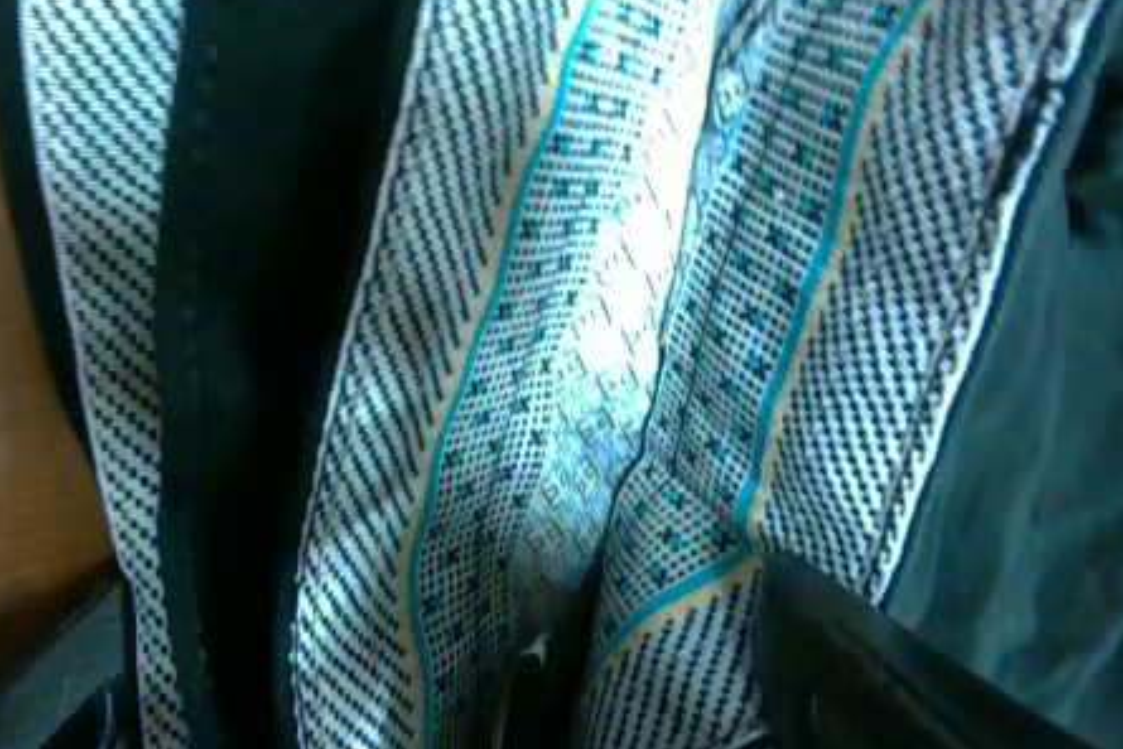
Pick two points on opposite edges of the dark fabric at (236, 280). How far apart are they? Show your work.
Real size ≈ 2.1 cm
Edge pixels: (160, 268), (349, 300)
Size in the image = √((349 − 160)² + (300 − 268)²) = 192 px
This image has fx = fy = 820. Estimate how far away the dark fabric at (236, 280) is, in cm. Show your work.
Distance = focal length × real size ÷ size in the image = 820 × 2.1 ÷ 192 = 9.0 cm
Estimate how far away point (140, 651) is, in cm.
9.3
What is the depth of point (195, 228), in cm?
8.9
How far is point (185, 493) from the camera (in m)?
0.09
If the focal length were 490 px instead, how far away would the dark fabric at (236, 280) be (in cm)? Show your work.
Distance = focal length × real size ÷ size in the image = 490 × 2.1 ÷ 192 = 5.4 cm
